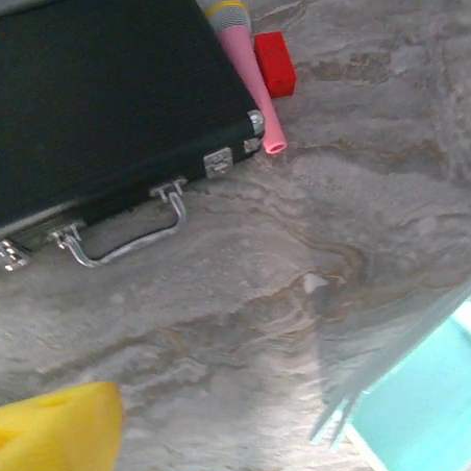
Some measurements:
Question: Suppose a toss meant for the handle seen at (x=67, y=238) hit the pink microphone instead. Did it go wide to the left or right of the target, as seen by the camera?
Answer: right

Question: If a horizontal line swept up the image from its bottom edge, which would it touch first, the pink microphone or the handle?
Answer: the handle

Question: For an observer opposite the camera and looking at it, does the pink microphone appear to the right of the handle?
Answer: no

